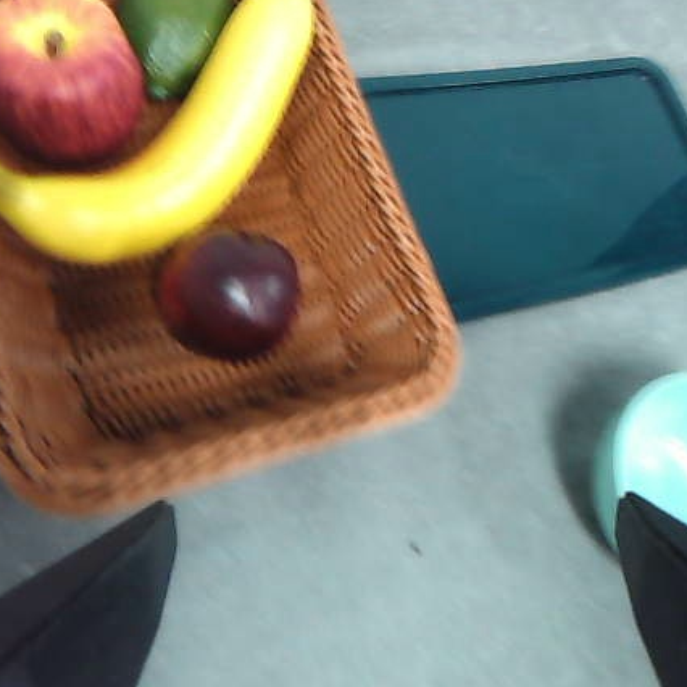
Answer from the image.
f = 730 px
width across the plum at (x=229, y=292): 5.9 cm.
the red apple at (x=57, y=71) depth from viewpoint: 30.9 cm.
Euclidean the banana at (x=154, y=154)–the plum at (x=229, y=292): 8.8 cm.
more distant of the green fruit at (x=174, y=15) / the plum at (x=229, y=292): The green fruit.
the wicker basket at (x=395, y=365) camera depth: 34.8 cm.
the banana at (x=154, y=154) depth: 34.0 cm.
